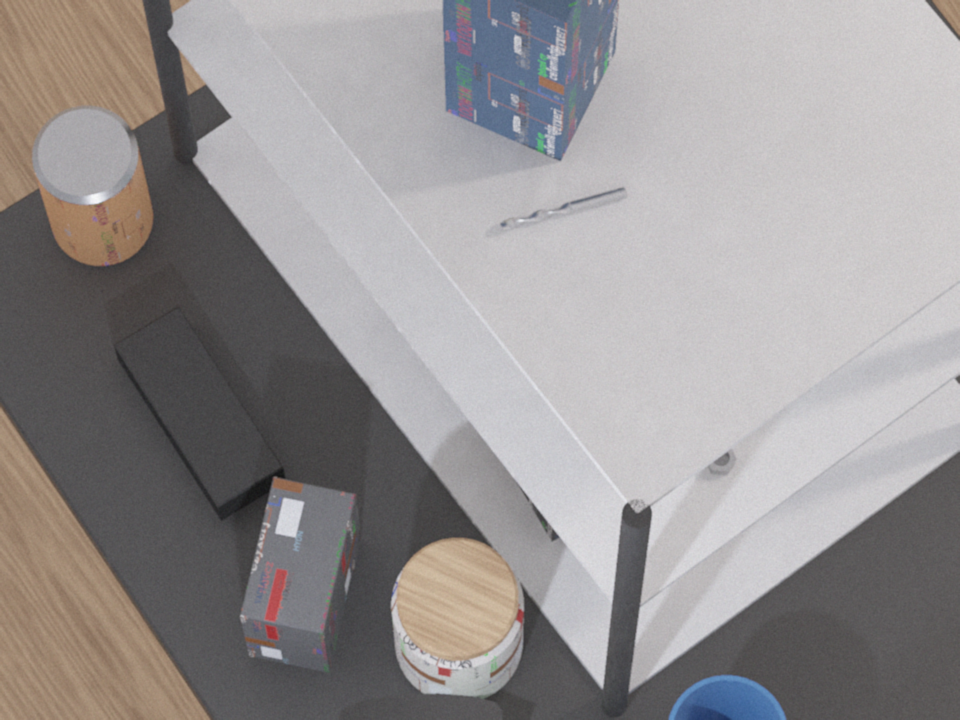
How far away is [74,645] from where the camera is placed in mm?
3481

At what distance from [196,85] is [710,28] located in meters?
1.495

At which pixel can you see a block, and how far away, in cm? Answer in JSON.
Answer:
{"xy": [199, 413], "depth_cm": 254.9}

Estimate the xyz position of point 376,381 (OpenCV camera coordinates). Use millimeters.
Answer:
(-66, 14, 2583)

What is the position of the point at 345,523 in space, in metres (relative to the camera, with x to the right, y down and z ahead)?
(-0.082, 0.099, 2.456)

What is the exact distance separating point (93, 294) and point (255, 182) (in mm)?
128

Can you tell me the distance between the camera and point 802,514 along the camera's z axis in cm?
255.4

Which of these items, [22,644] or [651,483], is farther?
[22,644]

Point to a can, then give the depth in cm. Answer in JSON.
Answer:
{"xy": [93, 185], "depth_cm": 250.2}

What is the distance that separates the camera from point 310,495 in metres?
2.462

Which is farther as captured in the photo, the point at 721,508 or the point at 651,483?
the point at 721,508

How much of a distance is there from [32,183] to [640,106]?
4.955 feet

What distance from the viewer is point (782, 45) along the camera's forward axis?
2196 mm

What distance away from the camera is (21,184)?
11.858ft

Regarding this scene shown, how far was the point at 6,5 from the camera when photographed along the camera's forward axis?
12.037 ft

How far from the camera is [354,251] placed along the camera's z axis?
2385 millimetres

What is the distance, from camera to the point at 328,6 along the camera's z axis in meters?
2.204

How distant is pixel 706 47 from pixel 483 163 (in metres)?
0.139
